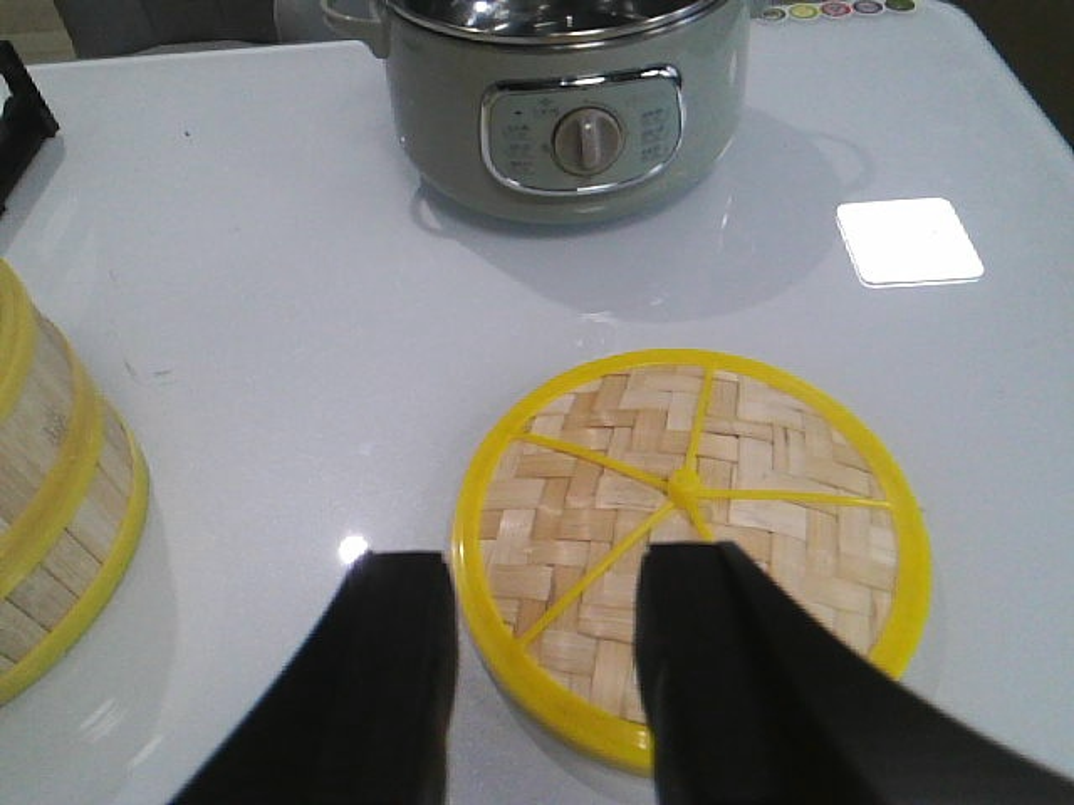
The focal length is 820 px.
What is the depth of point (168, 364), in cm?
50.6
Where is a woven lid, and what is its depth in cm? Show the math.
Location: (658, 445)
Edges: (471, 625), (891, 460)
Size in the image = sqrt((891 - 471)^2 + (625 - 460)^2) = 451 px
Actual size ≈ 21.8 cm
Distance = focal length * actual size / size in the image = 820 * 21.8 / 451 = 39.6 cm
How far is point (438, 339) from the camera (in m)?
0.507
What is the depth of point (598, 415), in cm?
42.6
